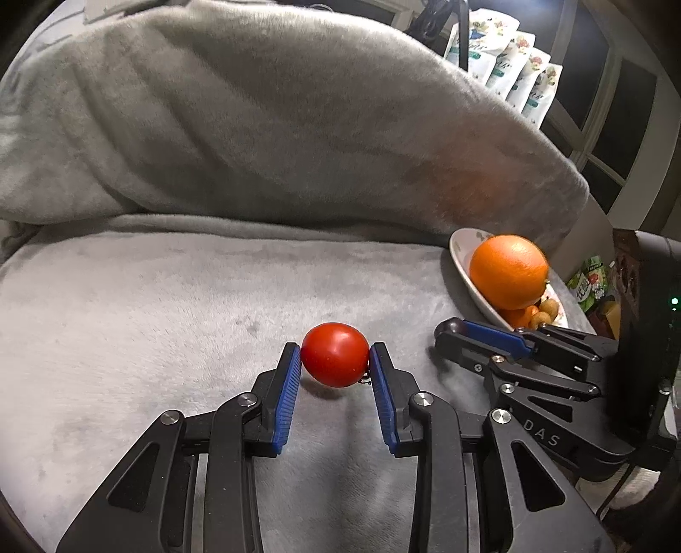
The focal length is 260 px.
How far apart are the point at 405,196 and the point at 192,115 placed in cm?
18.9

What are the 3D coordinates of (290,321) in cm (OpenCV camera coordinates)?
(-2.9, 2.5, 16.8)

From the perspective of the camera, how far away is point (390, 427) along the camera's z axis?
70 mm

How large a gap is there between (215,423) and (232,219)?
189 millimetres

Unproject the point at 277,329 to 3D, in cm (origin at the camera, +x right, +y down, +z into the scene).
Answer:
(-3.7, 2.9, 16.1)

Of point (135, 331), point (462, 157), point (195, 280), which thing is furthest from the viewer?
point (462, 157)

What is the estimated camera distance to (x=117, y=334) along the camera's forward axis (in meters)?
0.119

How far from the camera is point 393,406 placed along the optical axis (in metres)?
0.076

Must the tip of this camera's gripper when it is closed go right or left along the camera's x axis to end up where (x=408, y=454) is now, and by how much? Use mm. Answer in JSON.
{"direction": "right", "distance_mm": 23}

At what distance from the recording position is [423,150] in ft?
0.619

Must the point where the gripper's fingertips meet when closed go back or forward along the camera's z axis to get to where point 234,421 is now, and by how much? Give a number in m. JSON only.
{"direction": "back", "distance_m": 0.063}

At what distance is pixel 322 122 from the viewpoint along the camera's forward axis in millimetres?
159

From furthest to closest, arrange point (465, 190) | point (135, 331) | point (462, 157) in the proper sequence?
point (465, 190) → point (462, 157) → point (135, 331)

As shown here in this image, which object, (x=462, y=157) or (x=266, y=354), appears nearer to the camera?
(x=266, y=354)

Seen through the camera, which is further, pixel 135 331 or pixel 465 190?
pixel 465 190

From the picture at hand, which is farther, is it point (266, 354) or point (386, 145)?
point (386, 145)

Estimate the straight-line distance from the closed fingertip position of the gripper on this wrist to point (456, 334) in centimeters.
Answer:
8.1

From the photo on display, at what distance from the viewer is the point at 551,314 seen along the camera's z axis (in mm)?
210

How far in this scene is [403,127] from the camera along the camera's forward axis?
0.170m

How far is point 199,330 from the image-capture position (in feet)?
0.470

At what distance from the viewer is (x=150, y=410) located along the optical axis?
0.330 feet

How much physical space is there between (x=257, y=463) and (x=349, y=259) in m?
0.174

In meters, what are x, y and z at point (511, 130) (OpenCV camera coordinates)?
(0.185, -0.160, 0.194)

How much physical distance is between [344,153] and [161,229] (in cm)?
16.6

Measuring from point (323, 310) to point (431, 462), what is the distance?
0.136 meters

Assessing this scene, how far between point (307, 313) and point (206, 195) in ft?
0.419

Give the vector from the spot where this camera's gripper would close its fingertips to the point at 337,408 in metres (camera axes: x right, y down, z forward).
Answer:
(0.001, 0.036, 0.005)
